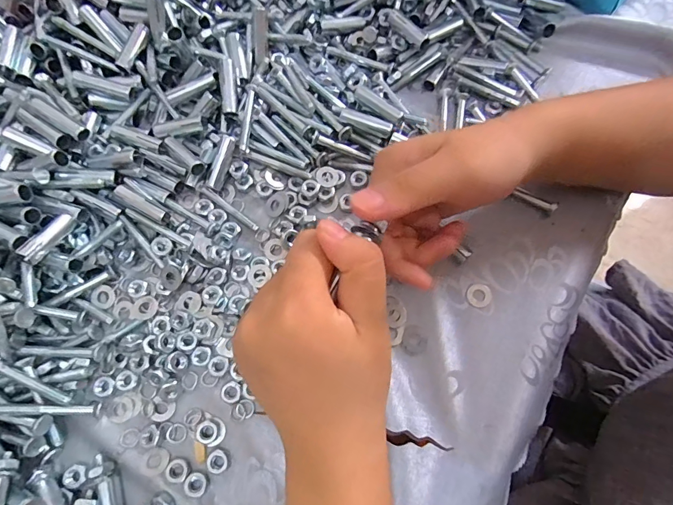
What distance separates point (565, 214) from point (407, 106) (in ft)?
0.477

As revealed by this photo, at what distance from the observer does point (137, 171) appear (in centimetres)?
28.9

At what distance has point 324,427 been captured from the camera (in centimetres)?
16.9

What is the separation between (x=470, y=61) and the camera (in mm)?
319

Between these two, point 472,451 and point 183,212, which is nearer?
point 472,451

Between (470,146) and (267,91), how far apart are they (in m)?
0.179

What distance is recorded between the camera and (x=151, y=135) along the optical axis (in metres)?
0.301

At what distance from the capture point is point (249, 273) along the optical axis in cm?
27.1

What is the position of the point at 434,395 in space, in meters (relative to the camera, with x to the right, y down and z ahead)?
(0.062, 0.091, 0.242)

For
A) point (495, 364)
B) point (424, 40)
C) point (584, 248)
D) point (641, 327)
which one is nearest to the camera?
point (495, 364)

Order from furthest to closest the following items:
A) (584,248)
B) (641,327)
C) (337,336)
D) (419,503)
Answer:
1. (641,327)
2. (584,248)
3. (419,503)
4. (337,336)

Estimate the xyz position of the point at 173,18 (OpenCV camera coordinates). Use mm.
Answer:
(-126, -181, 315)

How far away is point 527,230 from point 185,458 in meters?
0.274

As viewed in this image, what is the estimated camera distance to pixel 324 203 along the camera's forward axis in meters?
0.293

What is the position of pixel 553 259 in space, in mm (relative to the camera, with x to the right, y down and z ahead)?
(153, 5, 270)

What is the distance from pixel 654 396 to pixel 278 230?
30.7 centimetres

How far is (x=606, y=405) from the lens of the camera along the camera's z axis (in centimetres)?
34.5

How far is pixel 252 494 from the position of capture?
23.0 cm

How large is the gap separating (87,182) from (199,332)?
0.132 metres

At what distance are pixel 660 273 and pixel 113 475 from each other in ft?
4.280

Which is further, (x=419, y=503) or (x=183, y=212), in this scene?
(x=183, y=212)

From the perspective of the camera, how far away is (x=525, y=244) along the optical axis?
275 mm

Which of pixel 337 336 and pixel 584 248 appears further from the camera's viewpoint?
pixel 584 248
